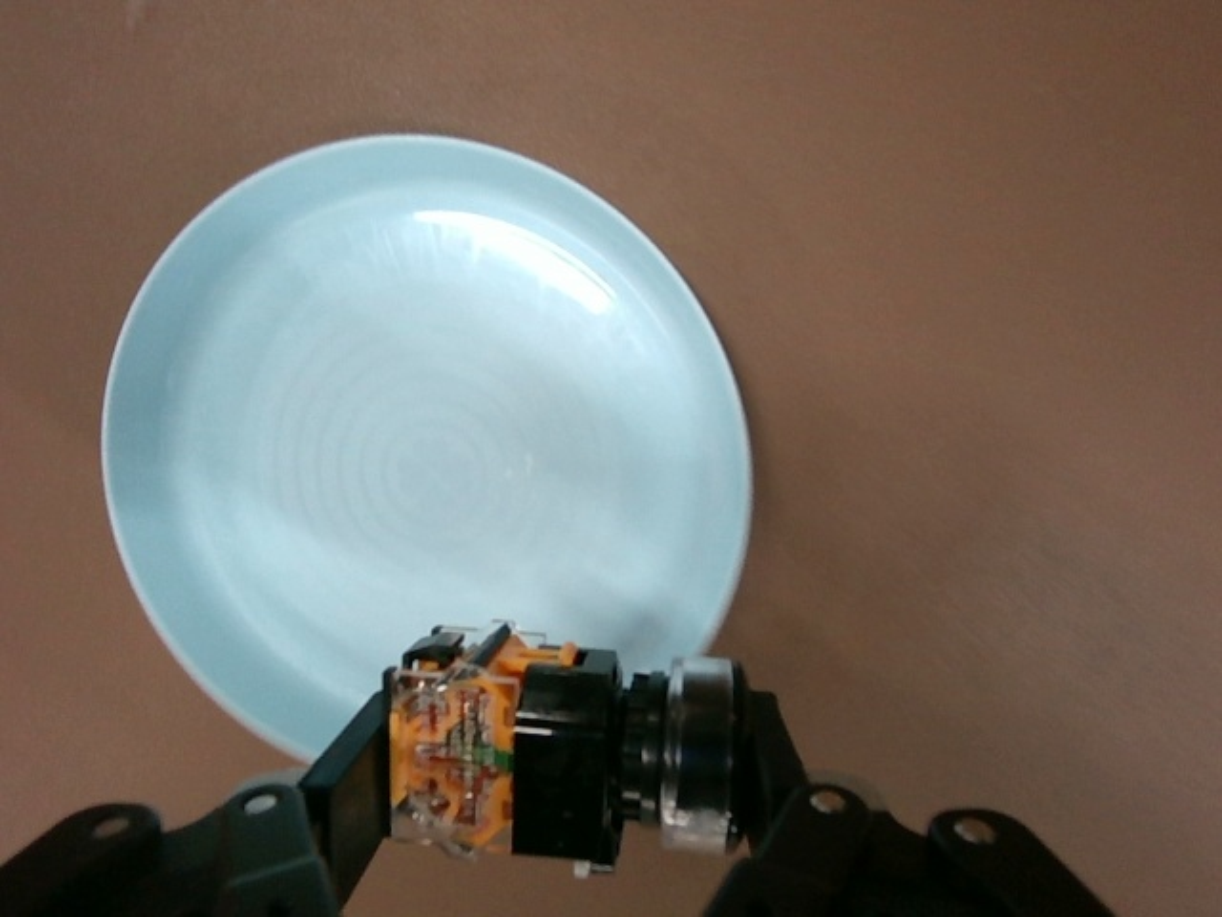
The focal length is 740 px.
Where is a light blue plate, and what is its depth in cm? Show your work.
Location: (417, 392)
Edges: (109, 504), (720, 348)
Apparent size = √((720 − 109)² + (504 − 348)²) = 631 px
True size ≈ 17.8 cm
Distance from the camera = focal length × true size ÷ apparent size = 740 × 17.8 ÷ 631 = 20.9 cm
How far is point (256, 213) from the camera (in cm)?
19.8
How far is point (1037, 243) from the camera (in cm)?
19.7
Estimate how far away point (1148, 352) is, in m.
0.200
